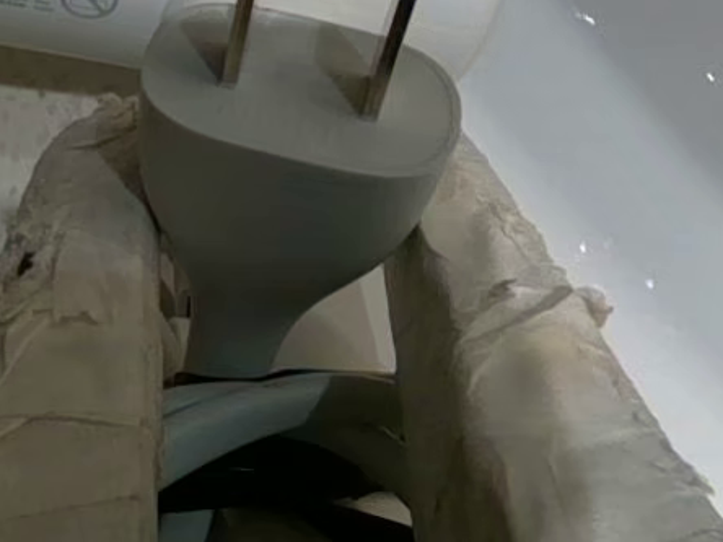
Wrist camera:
1. What's the distance to point (681,83) from the camera position? Measure in centimeters. Leave out the unit.
42.8
2. camera to point (530,91) distance pls
Measure in centimeters. Leave out the unit.
42.8
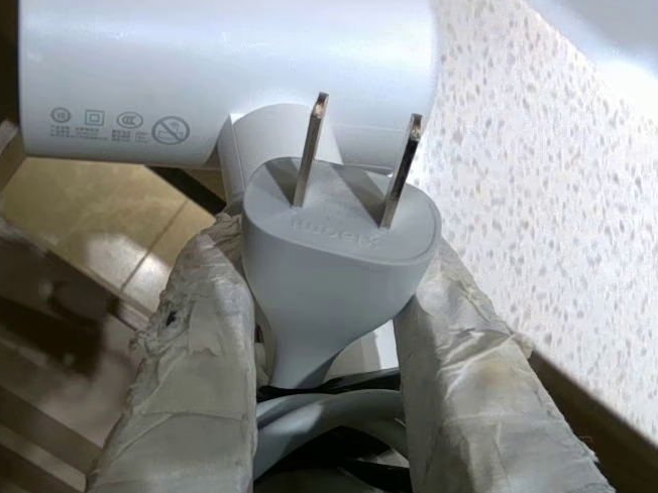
3. What's the distance to point (74,390) from the camera position? Measure in centimeters. Leave out the unit.
70.7
4. camera to point (4,329) distance pls
Measure in centimeters. Leave out the unit.
68.4
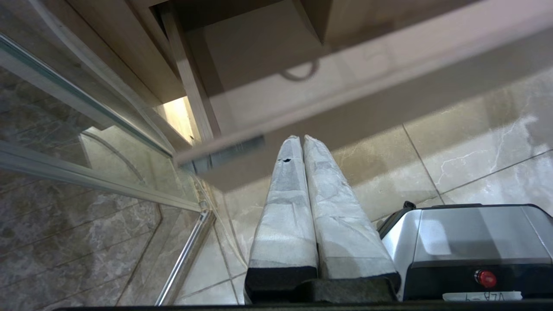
5. What's the distance to point (102,272) from the camera position? Measure in centimeters. Leave out the unit.
60.7
6. camera to the red button located at (485,277) distance pls
Measure in centimeters. Leave out the unit.
43.7
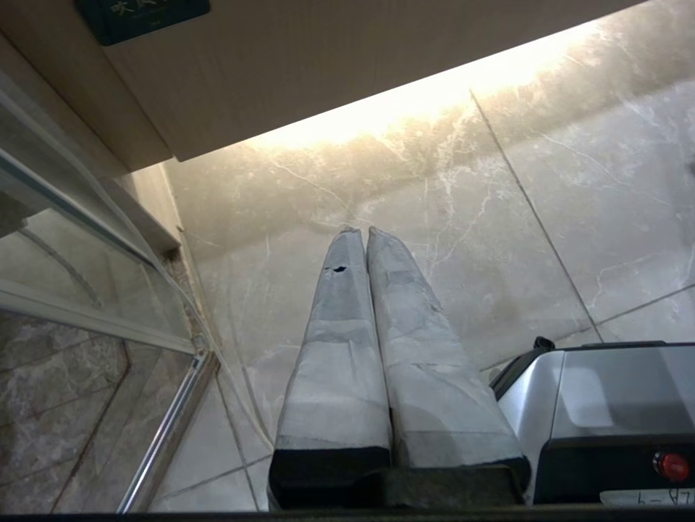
7. What's the distance to point (544,433) from the camera position? Measure in centimeters. Leave out the unit.
44.1
8. camera to the drawer located at (307,72) distance pls
Measure in centimeters. Leave out the unit.
49.0
